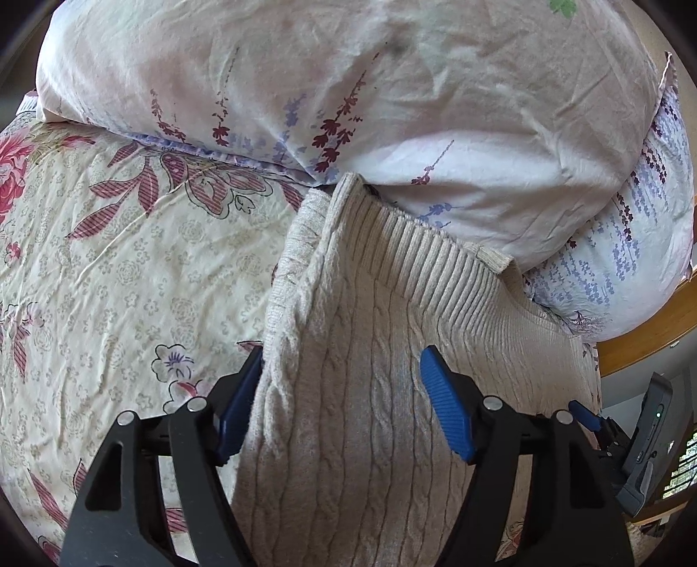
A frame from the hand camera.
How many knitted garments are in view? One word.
One
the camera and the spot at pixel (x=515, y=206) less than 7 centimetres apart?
Nope.
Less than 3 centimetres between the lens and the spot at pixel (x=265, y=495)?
Nope.
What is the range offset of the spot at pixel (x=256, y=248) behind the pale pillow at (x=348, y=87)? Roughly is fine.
~4 centimetres.
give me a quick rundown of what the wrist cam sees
A beige cable-knit garment is lying on a floral-print bed sheet, with pale flower-print pillows behind it. Black gripper fingers with blue pads reach in from the bottom of the frame. Part of another black device with a blue tip shows at the right edge.
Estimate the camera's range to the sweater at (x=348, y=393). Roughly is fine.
~10 centimetres.
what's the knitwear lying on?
It's lying on a bed covered with a cream floral-print sheet.
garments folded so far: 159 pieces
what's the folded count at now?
159 pieces have been folded so far.
